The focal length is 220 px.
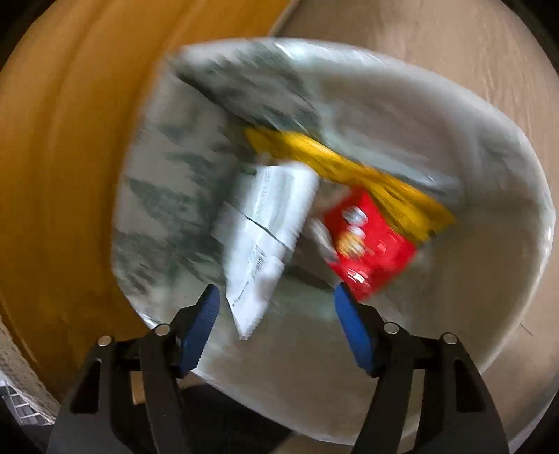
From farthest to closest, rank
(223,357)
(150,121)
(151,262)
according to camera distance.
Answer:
(151,262), (223,357), (150,121)

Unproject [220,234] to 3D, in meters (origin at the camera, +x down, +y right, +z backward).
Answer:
(0.002, -0.070, -0.252)

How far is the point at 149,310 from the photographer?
149 millimetres

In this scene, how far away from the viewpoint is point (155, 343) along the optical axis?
0.065 m

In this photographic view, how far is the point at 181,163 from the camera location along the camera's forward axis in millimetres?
166

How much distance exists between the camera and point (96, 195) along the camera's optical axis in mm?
136

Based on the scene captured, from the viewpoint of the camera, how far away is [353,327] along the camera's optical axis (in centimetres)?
8.5

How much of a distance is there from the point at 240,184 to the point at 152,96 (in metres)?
0.141

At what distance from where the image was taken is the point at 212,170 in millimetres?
203

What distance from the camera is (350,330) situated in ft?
0.285

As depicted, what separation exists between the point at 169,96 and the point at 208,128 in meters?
0.052

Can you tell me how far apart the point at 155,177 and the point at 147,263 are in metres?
0.084

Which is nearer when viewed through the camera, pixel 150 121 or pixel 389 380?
pixel 389 380

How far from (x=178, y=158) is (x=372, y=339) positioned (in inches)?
7.13

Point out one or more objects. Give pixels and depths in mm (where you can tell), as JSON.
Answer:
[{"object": "yellow wrapper", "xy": [349, 168], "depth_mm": 172}, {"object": "clear trash bag", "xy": [507, 217]}, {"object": "white printed wrapper", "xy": [266, 227]}, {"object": "red snack packet", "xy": [370, 241]}]

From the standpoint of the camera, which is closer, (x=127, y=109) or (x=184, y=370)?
(x=184, y=370)

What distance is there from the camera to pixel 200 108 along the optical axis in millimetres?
144

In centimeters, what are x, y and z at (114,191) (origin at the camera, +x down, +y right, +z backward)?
(-3.7, -14.9, -15.2)
